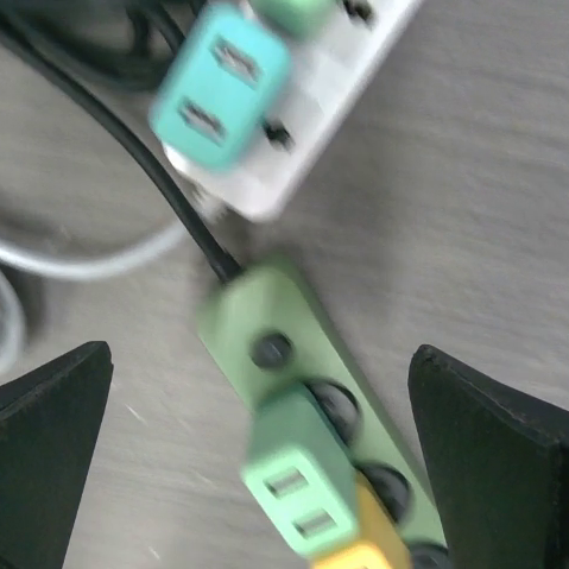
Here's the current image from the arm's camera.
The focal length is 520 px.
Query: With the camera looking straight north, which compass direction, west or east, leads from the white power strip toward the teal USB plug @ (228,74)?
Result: West.
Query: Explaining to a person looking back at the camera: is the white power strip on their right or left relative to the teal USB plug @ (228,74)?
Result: Left.
